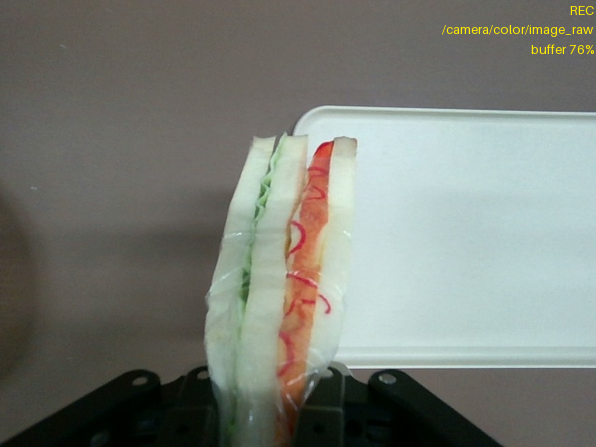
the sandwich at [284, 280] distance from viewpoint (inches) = 4.8
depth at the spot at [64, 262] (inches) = 14.5
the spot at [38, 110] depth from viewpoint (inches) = 13.8
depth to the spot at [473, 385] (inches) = 15.5
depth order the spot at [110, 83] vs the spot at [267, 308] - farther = spot at [110, 83]
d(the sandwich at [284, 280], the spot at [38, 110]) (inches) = 14.4
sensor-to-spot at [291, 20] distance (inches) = 13.7
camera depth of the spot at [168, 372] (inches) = 15.1
